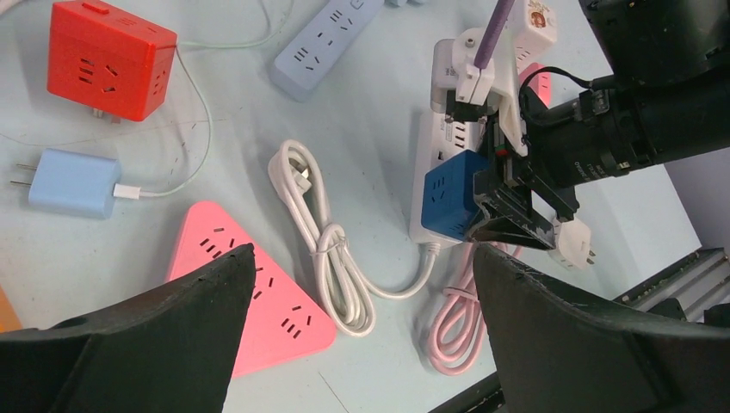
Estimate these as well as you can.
If a torch held at the camera lights two identical objects, which ends up lit more weakly, the white plug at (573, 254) or the blue plastic cube socket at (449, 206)?

the white plug

If the image were rotated 180 degrees, which side would the white plug be on, left or right?

left

To bring the white plug to the middle of the view, should the viewport pan right or left?

right

If the camera image were flipped horizontally, on which side of the white plastic power strip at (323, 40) would the blue plastic cube socket appear, left or right?

left

Starting at the blue plastic cube socket and applying the offset to the white plastic power strip twice, on which side of the white plastic power strip do you land, left or right?

left

Treated as a south-up map, would the white plastic power strip lie to the north of the white plug?

no

